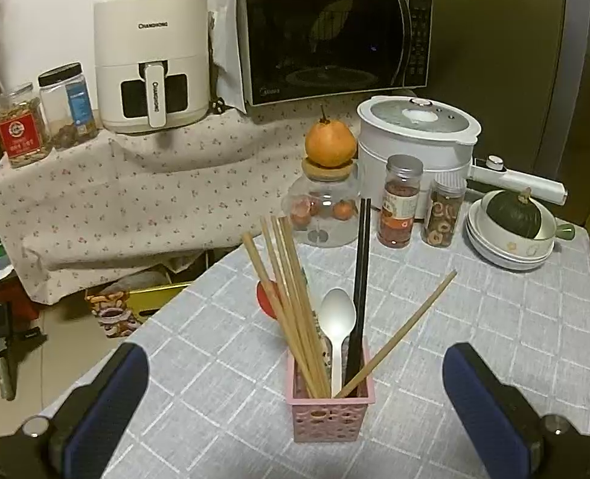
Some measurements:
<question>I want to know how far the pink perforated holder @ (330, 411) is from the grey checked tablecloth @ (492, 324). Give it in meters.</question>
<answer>Approx. 0.302 m</answer>
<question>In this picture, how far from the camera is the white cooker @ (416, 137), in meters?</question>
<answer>Approx. 0.557 m</answer>
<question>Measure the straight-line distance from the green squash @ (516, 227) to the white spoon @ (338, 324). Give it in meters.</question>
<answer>Approx. 0.375 m</answer>
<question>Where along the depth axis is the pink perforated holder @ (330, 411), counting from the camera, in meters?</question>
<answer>Approx. 0.312 m</answer>
